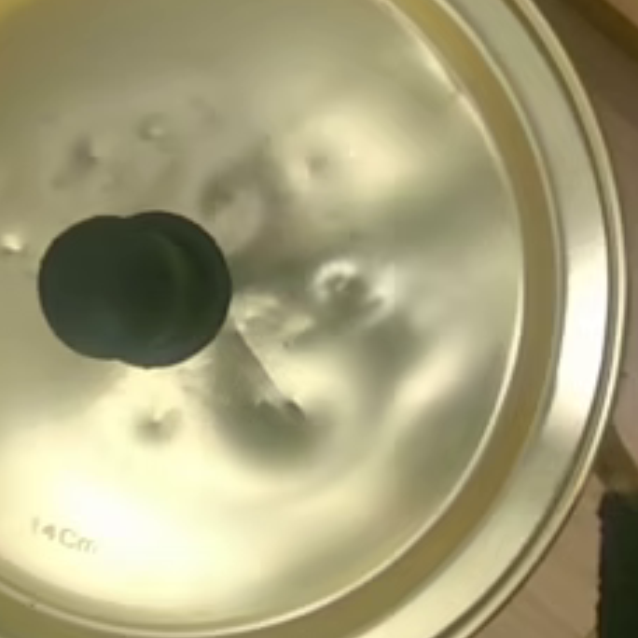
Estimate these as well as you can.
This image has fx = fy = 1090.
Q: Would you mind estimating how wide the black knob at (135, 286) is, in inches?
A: around 1.3 inches
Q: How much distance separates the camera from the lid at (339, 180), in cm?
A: around 19.9 centimeters
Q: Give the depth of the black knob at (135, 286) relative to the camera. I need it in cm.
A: around 17.3 centimeters
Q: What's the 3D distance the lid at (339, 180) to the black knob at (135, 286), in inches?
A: around 1.7 inches
